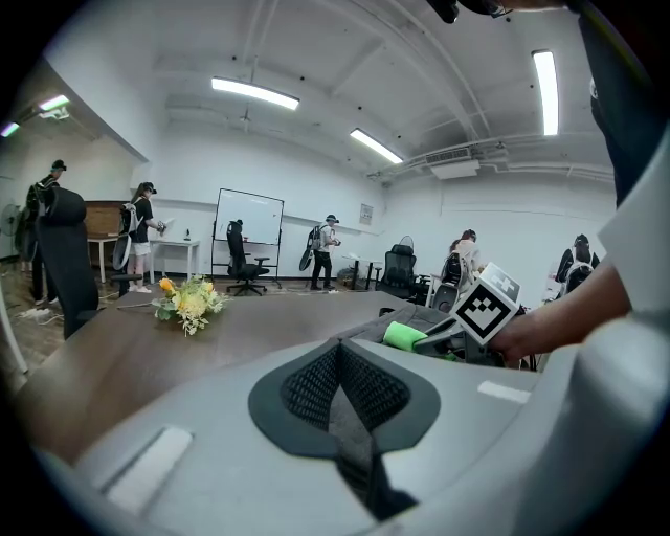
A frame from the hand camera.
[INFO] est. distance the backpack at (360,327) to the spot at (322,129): 3.53 metres
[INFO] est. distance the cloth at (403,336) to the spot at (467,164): 3.39 metres
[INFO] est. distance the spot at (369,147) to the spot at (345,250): 2.52 metres
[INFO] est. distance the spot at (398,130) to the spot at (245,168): 3.00 metres
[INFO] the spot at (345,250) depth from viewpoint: 4.09 metres
